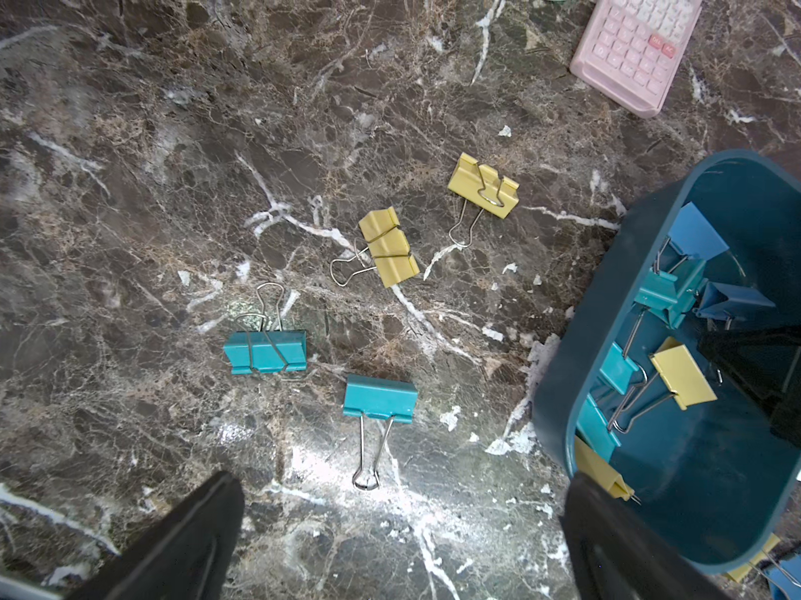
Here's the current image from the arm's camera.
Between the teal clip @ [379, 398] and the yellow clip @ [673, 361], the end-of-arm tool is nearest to the teal clip.
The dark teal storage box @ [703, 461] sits thirty centimetres from the gripper's fingertips.
